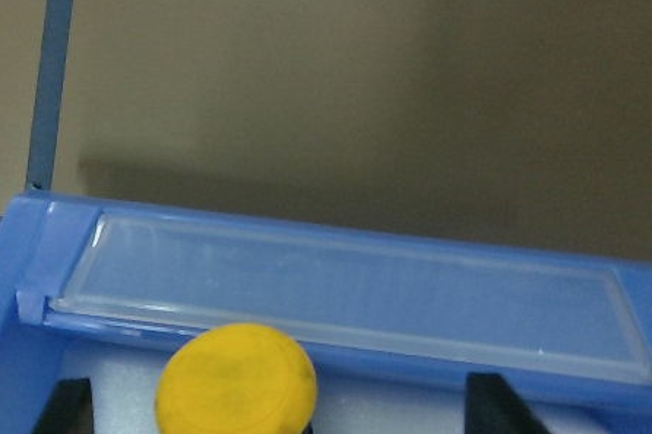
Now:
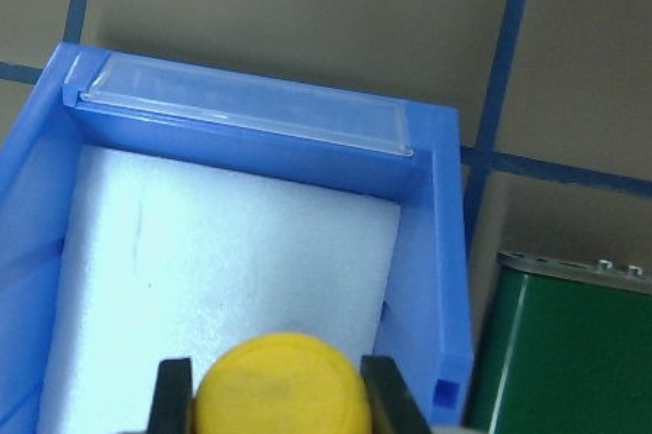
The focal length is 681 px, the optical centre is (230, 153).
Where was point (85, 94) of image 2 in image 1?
[58, 300]
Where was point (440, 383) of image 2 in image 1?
out of view
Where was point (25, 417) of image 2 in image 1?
out of view
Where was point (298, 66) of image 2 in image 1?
[400, 190]
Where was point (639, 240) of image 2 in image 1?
out of view
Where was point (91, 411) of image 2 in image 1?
out of view
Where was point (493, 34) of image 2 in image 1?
out of view
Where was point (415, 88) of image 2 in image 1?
[590, 215]
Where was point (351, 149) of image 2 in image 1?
[546, 377]
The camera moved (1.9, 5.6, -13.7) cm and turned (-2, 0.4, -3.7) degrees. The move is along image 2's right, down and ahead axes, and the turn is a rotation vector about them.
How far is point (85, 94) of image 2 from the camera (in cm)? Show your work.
Match in image 1: (58, 300)
Lens distortion: small
Corrected for the turn = (58, 300) rotated by (2, -0.4, 3.7) degrees = (46, 264)
Disparity in y = 264 - 94 = 170 px
Pixels from centre = 264 - 153 = 111 px
Depth = (focal length × move down - pixels from centre × move ahead) / disparity = (681 × 5.6 - 111 × (-13.7)) / 170 = (3813.6 - (-1520.7)) / 170 = 5334.3 / 170 = 31.4 cm
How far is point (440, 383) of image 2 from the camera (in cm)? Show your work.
Match in image 1: out of view, so can't triangulate
Depth ≈ 25.9 cm
